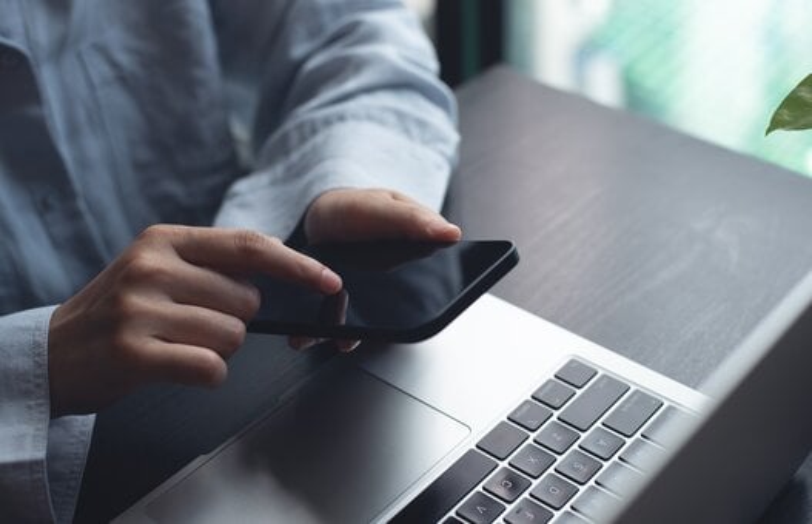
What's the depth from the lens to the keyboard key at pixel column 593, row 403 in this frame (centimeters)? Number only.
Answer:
75.9
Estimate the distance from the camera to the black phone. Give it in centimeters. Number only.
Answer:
76.7
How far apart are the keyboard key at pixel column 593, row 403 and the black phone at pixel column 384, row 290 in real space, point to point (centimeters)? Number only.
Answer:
11.6
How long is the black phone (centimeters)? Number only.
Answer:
13.5
